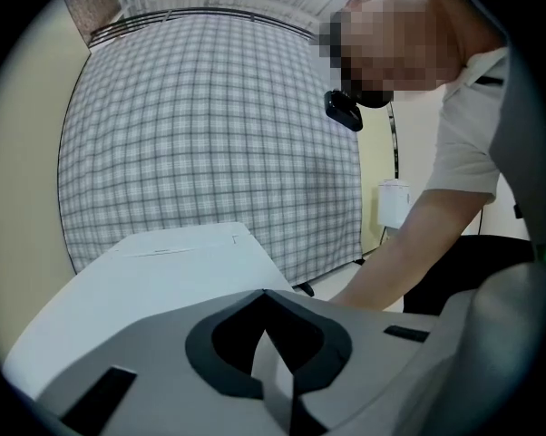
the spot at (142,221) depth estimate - 42 centimeters
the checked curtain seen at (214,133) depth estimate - 45 centimeters
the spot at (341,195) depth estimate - 77 centimeters
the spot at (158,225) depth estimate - 44 centimeters
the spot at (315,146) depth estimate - 64 centimeters
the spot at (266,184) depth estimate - 58 centimeters
